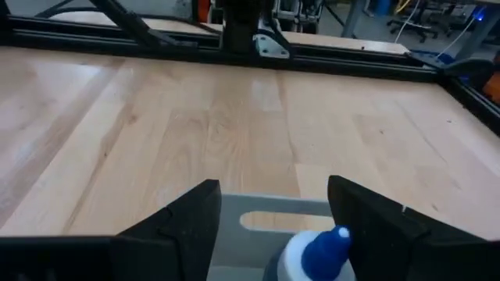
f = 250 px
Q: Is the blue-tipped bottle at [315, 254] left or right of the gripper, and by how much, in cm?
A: 1.1cm right
